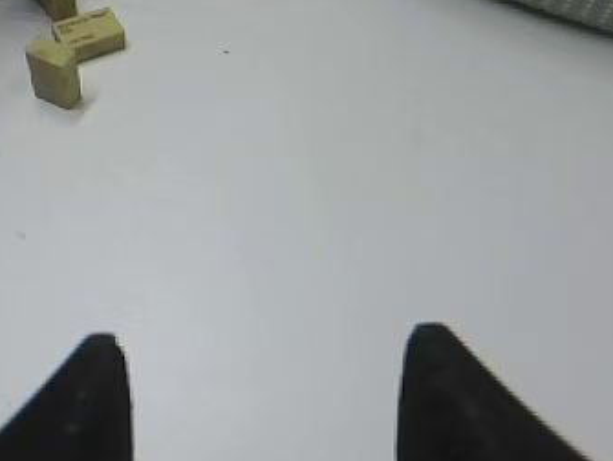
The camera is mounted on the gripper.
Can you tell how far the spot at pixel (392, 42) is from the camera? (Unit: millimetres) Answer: Roughly 467 millimetres
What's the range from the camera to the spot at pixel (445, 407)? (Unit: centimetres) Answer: Roughly 9.8 centimetres
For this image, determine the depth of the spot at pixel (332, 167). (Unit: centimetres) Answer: Roughly 41.7 centimetres
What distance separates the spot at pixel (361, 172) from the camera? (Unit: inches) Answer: Roughly 16.4 inches
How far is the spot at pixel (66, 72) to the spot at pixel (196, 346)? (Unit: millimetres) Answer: Roughly 143 millimetres
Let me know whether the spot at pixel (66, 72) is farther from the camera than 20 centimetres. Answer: Yes
